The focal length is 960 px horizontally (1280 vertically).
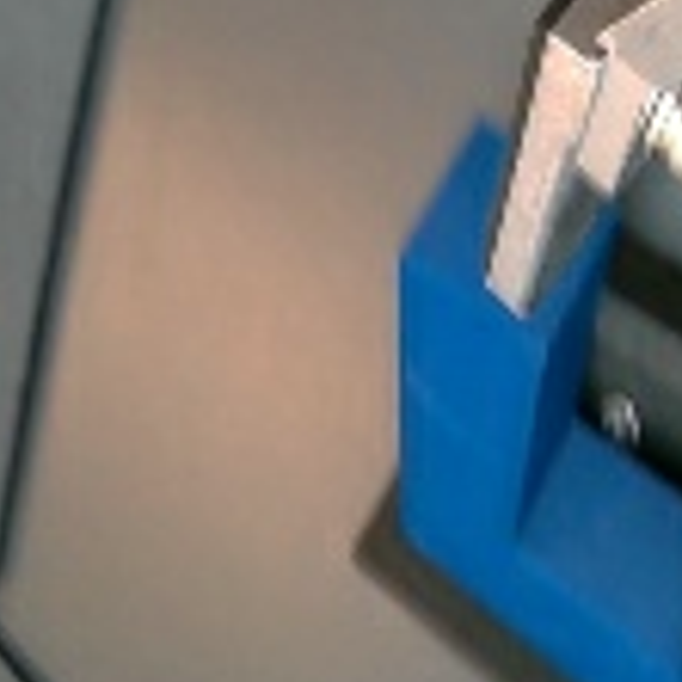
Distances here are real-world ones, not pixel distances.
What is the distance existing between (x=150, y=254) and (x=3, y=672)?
15.9 cm

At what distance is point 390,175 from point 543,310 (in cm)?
11.5

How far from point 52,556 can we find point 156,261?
4.36 inches

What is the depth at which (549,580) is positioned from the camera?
22.1 centimetres

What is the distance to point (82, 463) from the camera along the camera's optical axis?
0.362m

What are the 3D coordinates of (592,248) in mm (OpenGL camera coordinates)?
(45, 13, -178)

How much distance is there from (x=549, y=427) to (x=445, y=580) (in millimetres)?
65

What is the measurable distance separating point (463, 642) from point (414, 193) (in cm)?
9.3

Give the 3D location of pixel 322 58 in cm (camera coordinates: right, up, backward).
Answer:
(-0.6, 6.4, -28.5)

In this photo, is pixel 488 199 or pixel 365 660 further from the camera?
pixel 365 660

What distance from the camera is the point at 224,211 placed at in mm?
311

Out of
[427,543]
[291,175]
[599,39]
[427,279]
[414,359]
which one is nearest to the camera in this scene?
[599,39]

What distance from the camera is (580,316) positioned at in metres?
0.189

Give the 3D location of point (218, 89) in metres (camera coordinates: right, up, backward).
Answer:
(-0.040, 0.061, -0.304)

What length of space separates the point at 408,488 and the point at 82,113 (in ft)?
0.551

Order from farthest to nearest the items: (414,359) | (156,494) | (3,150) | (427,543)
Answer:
(156,494) > (3,150) > (427,543) > (414,359)

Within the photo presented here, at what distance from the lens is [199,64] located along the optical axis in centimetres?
30.6

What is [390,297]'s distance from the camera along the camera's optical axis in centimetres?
28.7

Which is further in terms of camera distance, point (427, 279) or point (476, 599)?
point (476, 599)

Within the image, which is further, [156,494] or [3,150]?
[156,494]

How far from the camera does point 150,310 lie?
33.3 cm

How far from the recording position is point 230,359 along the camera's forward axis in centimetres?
32.0

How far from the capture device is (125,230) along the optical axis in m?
0.333
